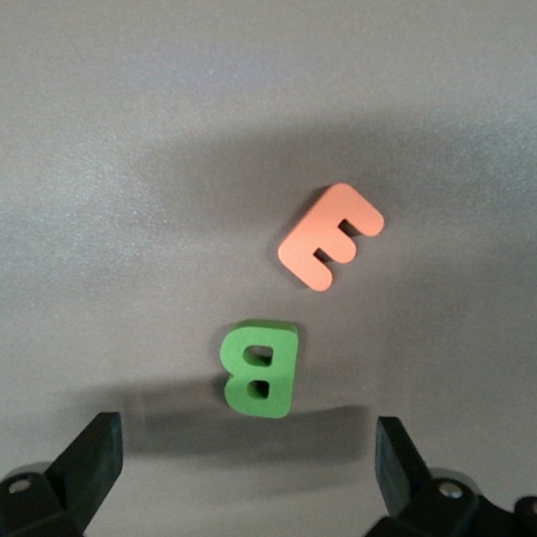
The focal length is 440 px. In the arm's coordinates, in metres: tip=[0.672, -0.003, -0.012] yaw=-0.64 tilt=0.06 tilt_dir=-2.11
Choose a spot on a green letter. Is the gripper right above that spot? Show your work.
Green letter: pixel (258, 386)
Where the gripper would land: (249, 437)
Gap right in the image ≈ 0.004 m
Gap up in the image ≈ 0.023 m
Image right, in the arm's axes = (cos(yaw), sin(yaw)) = (cos(-0.64), sin(-0.64)) = (0.802, -0.597)
Image up, in the arm's axes = (-sin(yaw), cos(yaw)) = (0.597, 0.802)
Move = gap right × image right + gap up × image up = 0.004 × (0.802, -0.597) + 0.023 × (0.597, 0.802) = (0.017, 0.016) m
Goal = tip + move = (0.672, -0.003) + (0.017, 0.016) = (0.689, 0.013) m
Length of the move = √(0.017² + 0.016²) = 0.023 m
Lined up (within 0.02 m)? 0.023 ≥ 0.02, so no
